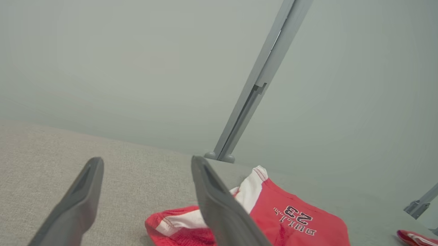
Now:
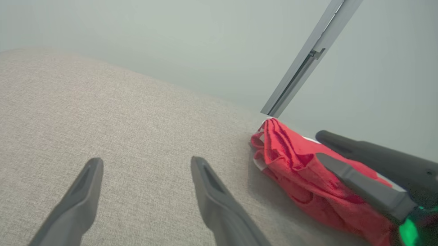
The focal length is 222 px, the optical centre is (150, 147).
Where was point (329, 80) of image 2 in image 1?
[276, 109]
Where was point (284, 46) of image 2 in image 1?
[229, 82]
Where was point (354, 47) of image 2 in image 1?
[293, 77]
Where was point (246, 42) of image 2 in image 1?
[192, 82]
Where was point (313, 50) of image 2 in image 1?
[255, 84]
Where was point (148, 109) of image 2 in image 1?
hidden
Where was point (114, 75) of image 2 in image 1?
[44, 150]
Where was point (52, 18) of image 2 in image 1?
out of view
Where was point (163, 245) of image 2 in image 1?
out of view
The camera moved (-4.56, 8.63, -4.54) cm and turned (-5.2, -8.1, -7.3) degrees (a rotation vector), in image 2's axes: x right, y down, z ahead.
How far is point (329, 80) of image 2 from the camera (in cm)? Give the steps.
In image 1: (276, 109)
Lens distortion: too large to triangulate
Depth: about 68.0 cm
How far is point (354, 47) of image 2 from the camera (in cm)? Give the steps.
In image 1: (293, 77)
Lens distortion: too large to triangulate
Depth: about 62.3 cm
